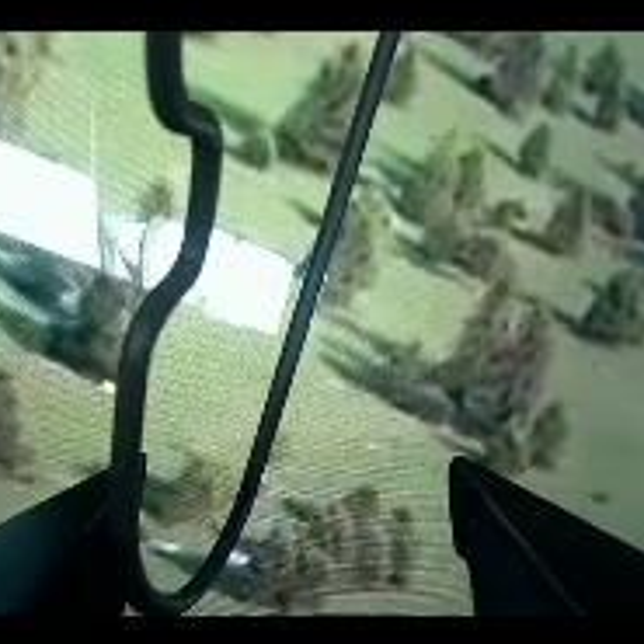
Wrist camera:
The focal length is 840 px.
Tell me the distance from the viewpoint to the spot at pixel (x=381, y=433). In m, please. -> 0.207 meters
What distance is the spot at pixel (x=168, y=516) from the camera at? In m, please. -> 0.201 meters
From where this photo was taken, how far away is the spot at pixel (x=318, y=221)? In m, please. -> 0.195 meters
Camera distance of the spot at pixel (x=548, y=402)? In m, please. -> 0.213 meters
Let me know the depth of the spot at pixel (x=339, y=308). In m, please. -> 0.199 meters
